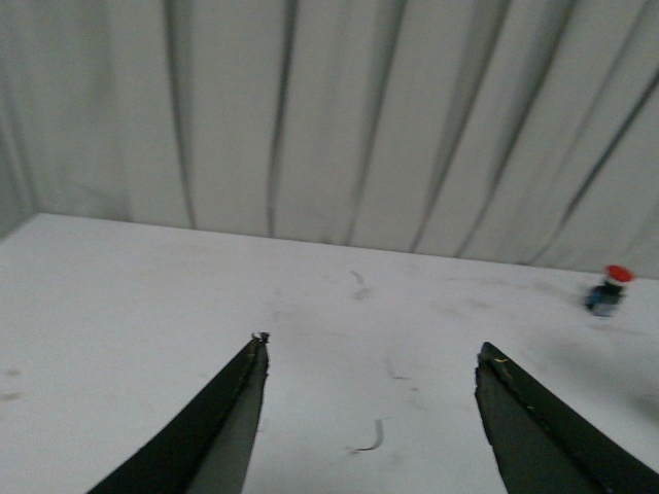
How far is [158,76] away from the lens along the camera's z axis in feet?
1.674

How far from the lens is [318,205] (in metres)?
0.633

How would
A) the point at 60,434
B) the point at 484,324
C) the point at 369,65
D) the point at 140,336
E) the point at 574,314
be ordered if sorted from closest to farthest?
the point at 60,434
the point at 140,336
the point at 369,65
the point at 484,324
the point at 574,314

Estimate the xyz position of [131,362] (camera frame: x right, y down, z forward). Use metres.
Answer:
(-0.212, 0.117, 0.433)

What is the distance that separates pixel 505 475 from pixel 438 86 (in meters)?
0.515

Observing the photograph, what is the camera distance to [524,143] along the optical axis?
56.3 centimetres

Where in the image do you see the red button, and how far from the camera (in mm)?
(610, 289), 607 mm

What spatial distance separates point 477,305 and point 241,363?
1.886 feet

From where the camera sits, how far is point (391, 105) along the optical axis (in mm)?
531

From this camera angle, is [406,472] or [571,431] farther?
[406,472]

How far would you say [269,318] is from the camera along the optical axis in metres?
0.522

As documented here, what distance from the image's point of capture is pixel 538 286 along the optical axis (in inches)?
26.63

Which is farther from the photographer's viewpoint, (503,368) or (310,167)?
(310,167)

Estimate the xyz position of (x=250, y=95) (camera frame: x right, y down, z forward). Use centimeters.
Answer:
(-10.3, -20.3, 52.7)

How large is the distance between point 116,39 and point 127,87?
0.056m

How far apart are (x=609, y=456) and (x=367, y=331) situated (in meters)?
0.467

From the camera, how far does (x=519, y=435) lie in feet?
0.260

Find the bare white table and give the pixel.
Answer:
(125, 298)

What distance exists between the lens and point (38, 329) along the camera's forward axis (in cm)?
45.4
